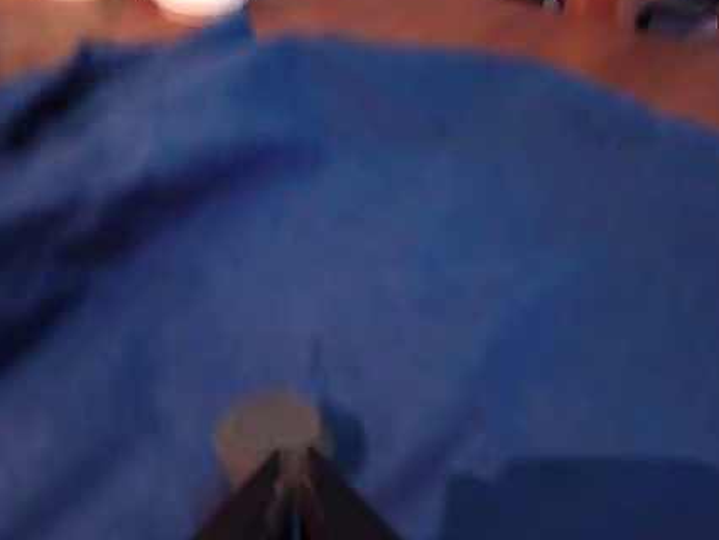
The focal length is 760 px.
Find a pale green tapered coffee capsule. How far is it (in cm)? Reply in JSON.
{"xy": [265, 424], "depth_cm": 23.4}
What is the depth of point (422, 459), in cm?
26.4
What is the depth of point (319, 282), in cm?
34.3
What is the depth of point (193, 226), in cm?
36.3
